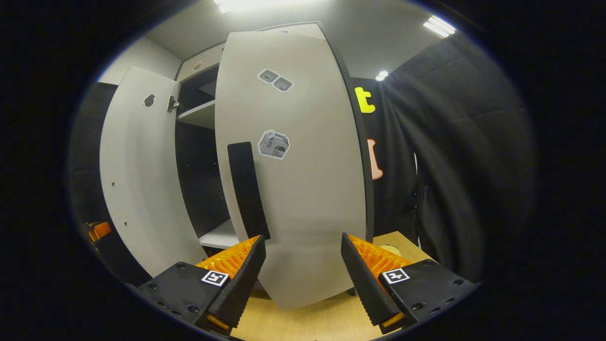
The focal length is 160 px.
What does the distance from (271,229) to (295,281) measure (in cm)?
18.3

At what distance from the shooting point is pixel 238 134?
10.01 inches

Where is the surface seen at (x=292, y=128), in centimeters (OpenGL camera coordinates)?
(-1.9, 8.3, -26.2)

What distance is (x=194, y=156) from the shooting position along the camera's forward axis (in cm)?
45.0

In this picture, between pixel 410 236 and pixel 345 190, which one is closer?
pixel 345 190

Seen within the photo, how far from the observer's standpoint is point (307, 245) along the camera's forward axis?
0.916ft

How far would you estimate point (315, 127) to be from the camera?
26.5cm

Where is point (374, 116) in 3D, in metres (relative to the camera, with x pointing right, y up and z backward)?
(0.556, 0.482, -1.057)

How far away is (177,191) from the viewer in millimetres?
337

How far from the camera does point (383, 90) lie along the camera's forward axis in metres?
1.094

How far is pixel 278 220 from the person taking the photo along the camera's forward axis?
0.889 ft

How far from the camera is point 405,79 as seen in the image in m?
0.782

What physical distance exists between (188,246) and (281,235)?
306mm

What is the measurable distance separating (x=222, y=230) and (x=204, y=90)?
2.106ft

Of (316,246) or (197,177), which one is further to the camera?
(197,177)

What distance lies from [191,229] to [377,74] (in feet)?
6.045

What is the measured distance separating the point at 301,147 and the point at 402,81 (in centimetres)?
120.1

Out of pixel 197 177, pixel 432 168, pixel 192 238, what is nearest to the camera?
pixel 192 238

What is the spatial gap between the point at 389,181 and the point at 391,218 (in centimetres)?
31.1

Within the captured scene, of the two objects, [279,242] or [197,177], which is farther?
[197,177]

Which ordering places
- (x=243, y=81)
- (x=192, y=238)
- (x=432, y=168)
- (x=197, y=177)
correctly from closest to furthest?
(x=243, y=81) < (x=192, y=238) < (x=197, y=177) < (x=432, y=168)

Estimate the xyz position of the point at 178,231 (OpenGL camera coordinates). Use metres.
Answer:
(-0.340, -0.189, -0.291)

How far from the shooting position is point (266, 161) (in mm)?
262
